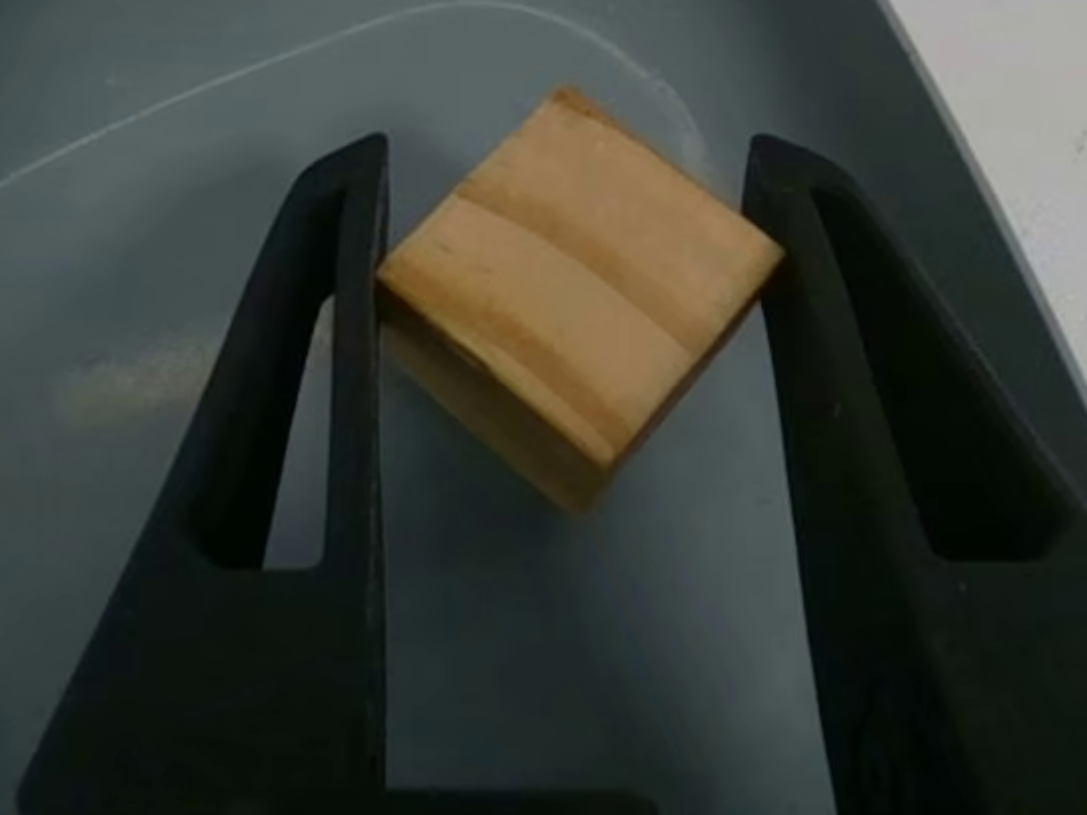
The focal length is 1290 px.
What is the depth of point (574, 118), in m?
0.112
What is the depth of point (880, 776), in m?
0.081
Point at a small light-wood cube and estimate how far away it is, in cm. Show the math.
Location: (578, 276)
Endpoints: (458, 418), (667, 163)
Apparent span = sqrt((667 - 458)^2 + (418 - 163)^2) = 330 px
True span: about 2.9 cm
Distance from the camera = focal length * true span / apparent span = 1290 * 2.9 / 330 = 11.3 cm
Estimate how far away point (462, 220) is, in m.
0.109
